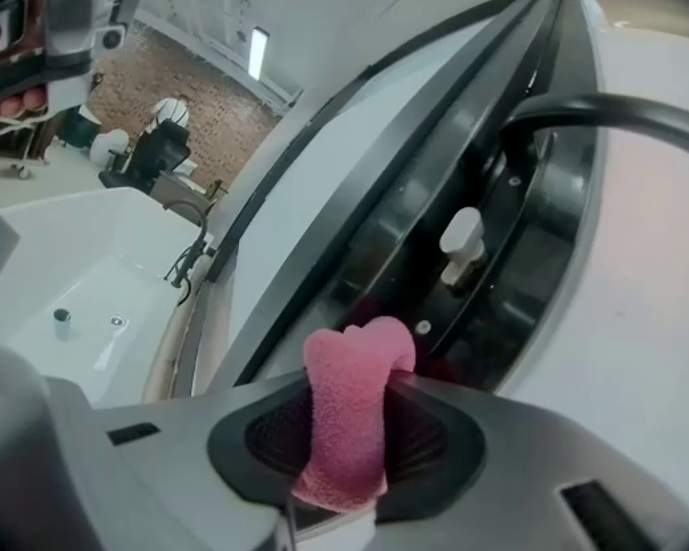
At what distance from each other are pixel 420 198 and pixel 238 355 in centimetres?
20.9

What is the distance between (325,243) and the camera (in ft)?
0.50

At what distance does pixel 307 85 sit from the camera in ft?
6.90

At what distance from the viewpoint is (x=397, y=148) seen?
14.4cm

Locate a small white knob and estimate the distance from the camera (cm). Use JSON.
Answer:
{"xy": [459, 235], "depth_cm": 8.4}

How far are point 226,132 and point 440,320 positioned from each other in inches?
155.40

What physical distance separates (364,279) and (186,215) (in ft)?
5.74

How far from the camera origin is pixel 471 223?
0.267 feet

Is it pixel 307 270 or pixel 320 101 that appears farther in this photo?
pixel 320 101

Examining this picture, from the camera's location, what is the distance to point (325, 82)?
5.954 feet

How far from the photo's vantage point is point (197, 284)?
1513mm

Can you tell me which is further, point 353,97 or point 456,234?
point 353,97

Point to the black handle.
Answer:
(612, 118)

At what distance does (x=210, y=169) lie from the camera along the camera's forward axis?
107.28 inches

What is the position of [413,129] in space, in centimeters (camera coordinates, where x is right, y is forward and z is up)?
(5.8, 14.2, 12.4)

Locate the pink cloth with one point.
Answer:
(352, 413)

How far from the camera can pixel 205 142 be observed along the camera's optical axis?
251.2 centimetres

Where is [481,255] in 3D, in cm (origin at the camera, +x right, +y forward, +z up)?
(7.1, 9.2, 1.0)

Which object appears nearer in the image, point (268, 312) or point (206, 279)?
point (268, 312)

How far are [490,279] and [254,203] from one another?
1.73 meters
